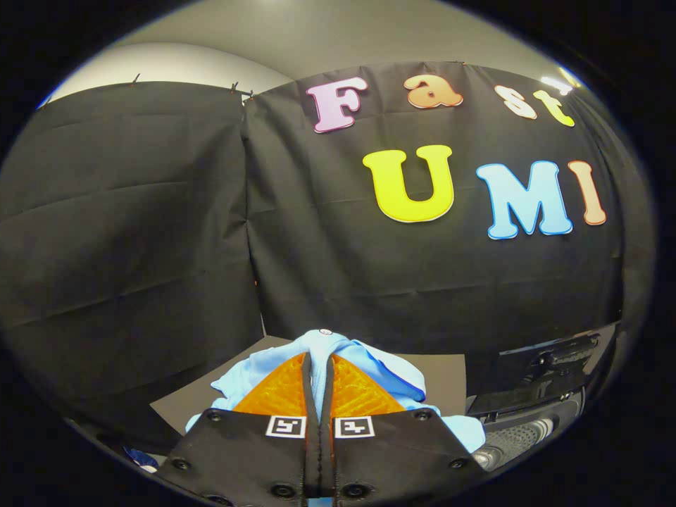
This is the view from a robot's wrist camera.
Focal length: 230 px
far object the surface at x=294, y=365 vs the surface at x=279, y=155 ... the surface at x=279, y=155
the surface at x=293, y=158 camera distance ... 0.83 meters
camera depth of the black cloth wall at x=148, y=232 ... 0.53 meters
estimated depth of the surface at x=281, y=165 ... 0.84 meters
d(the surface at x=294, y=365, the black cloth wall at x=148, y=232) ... 0.71 meters
